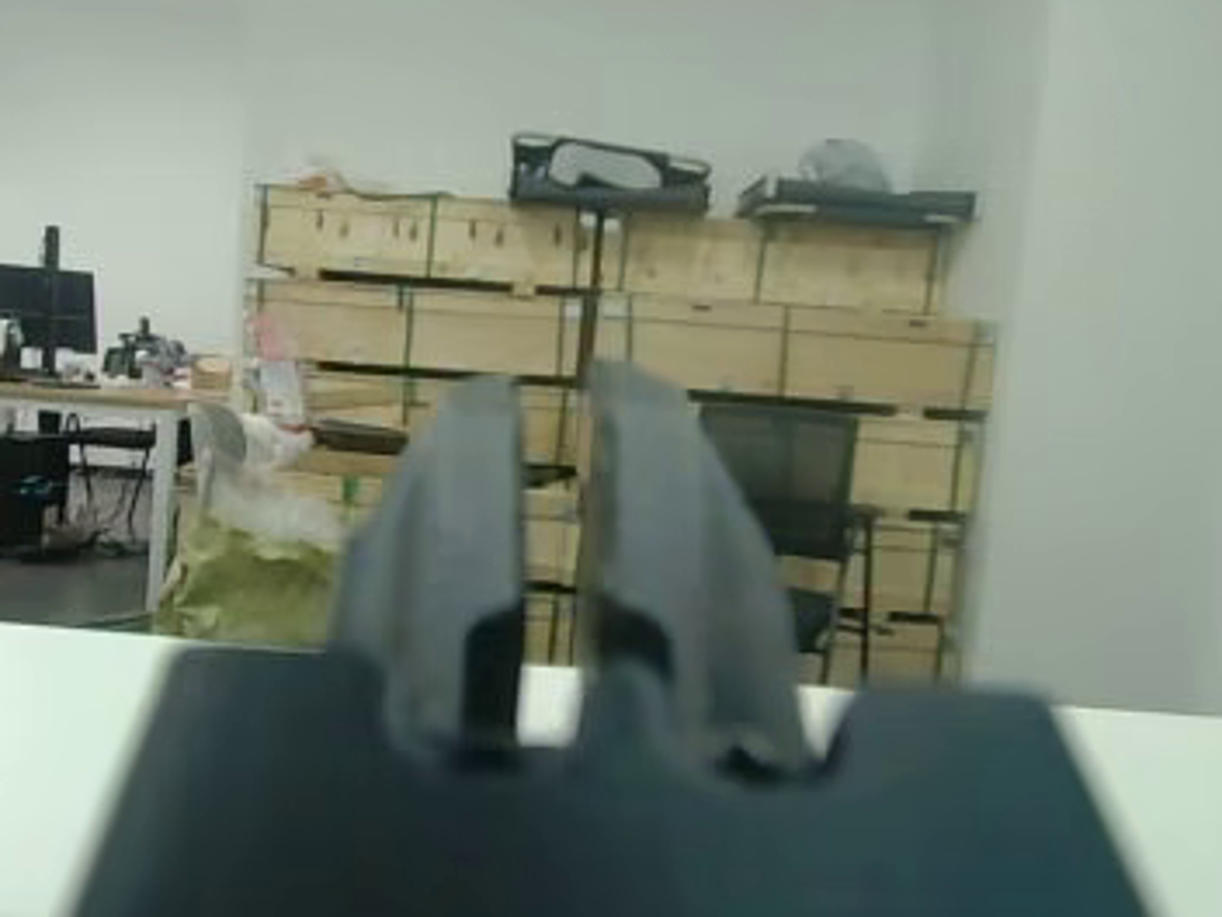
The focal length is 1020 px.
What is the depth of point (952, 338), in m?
2.422
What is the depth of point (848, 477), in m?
2.435
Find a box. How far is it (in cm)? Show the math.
Location: (848, 352)
Opposite edges: (790, 352), (977, 367)
Size in pixels = √((977 - 790)² + (367 - 352)²) = 188 px
Physical size ≈ 43.3 cm
Depth = focal length · physical size / size in pixels = 1020 · 43.3 / 188 = 234.9 cm
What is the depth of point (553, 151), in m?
2.660
